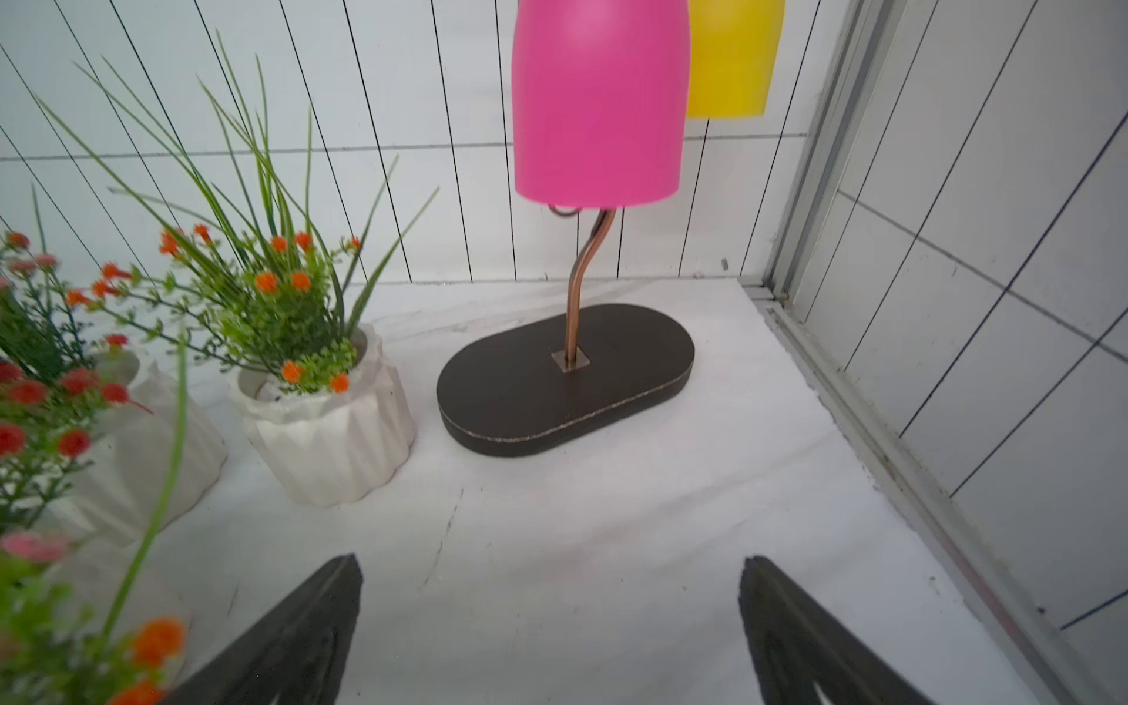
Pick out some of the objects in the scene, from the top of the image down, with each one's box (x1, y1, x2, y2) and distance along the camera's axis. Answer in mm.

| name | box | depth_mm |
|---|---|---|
| pink lamp | [437, 0, 694, 456] | 154 |
| potted plant | [43, 36, 438, 506] | 164 |

